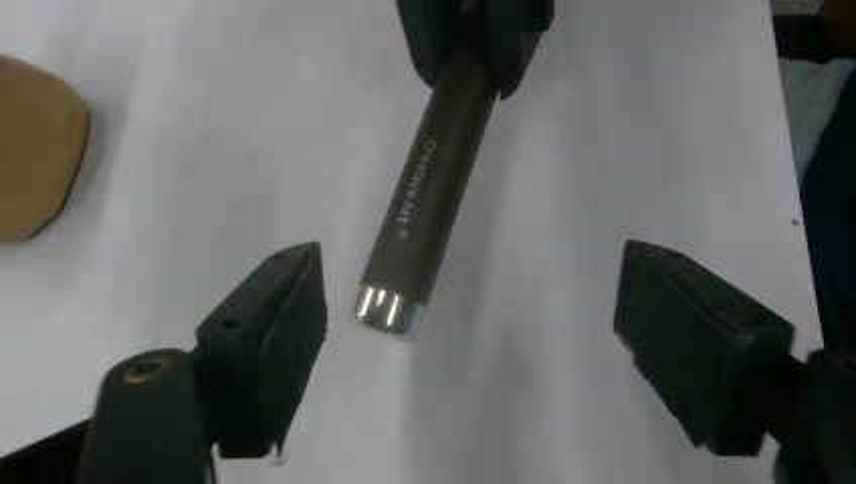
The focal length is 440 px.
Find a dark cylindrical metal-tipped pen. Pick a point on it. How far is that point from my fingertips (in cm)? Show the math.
Where the fingertips would meet: at (465, 271), depth ≈ 11.4 cm
Dark cylindrical metal-tipped pen: at (396, 285), depth ≈ 10.8 cm
Forward = object depth − fingertip depth = 10.8 − 11.4 = -0.6 cm
Right of the fingertips ≈ -1.7 cm
Down from the fingertips ≈ 0.3 cm
Straight-line distance = √(forward² + right² + down²) = √((-0.6)² + (-1.7)² + 0.3²) = 1.8 cm
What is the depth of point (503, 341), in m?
0.142
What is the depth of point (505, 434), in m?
0.133
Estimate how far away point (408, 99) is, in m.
0.176
